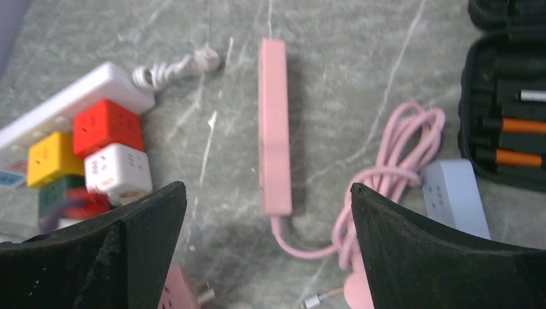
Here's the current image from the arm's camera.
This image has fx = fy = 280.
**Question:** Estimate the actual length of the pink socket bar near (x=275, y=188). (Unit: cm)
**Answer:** I'd put the pink socket bar near (x=275, y=188) at 20.0 centimetres.

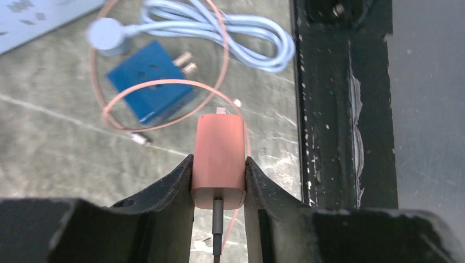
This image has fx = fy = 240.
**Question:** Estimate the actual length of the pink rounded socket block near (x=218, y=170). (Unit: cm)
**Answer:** I'd put the pink rounded socket block near (x=218, y=170) at 4.3 centimetres.

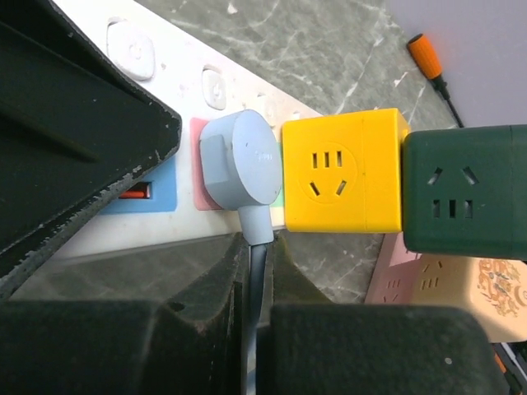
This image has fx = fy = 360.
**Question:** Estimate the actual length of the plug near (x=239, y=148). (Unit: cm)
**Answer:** I'd put the plug near (x=239, y=148) at 4.7 centimetres.

